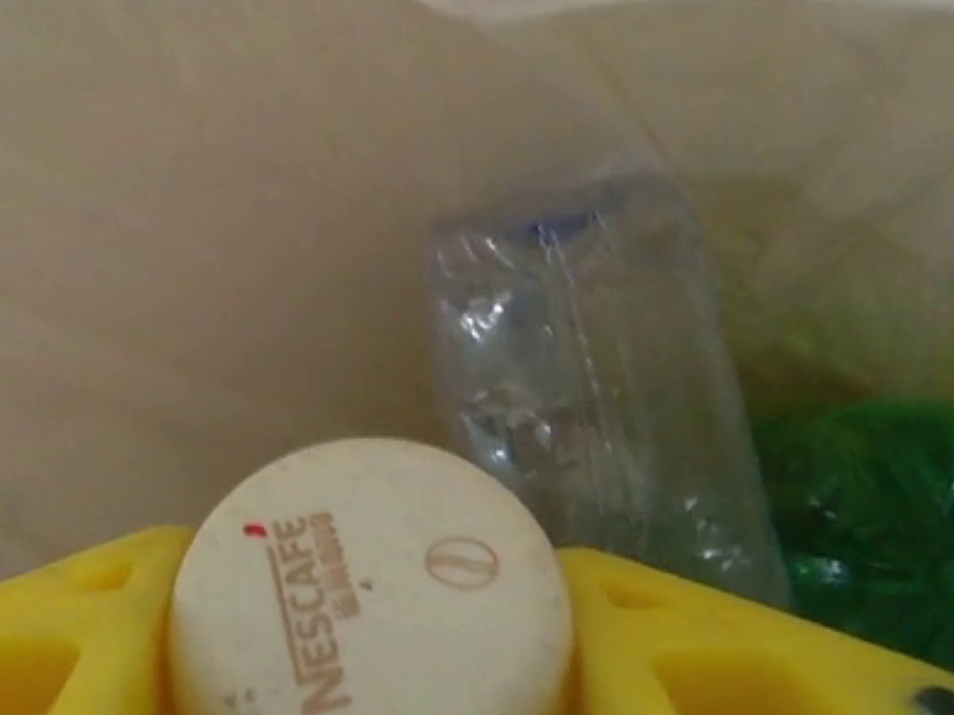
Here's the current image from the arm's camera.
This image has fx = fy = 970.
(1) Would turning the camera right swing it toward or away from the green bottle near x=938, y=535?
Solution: toward
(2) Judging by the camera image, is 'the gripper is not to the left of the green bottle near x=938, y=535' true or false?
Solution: false
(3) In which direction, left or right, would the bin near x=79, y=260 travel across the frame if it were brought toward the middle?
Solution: right
